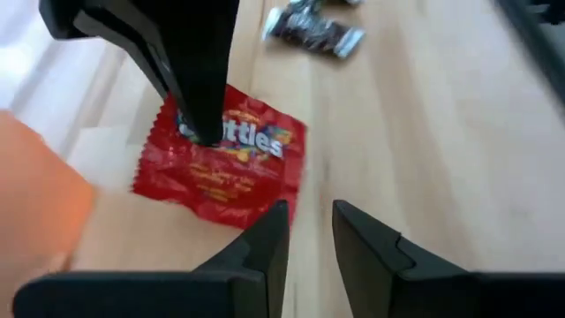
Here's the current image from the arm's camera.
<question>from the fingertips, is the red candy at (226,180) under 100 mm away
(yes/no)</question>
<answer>yes</answer>
